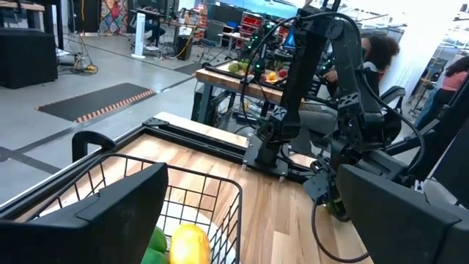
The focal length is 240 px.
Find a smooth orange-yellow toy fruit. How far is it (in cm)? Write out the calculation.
Position in the image: (189, 249)
Edge pixels: (171, 243), (209, 243)
Size in pixels = 209 - 171 = 38 px
Real size ~ 5.4 cm
Depth = focal length * real size / size in pixels = 240 * 5.4 / 38 = 34.1 cm
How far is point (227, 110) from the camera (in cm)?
262.9
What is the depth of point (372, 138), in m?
0.438
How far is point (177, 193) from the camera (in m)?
0.508
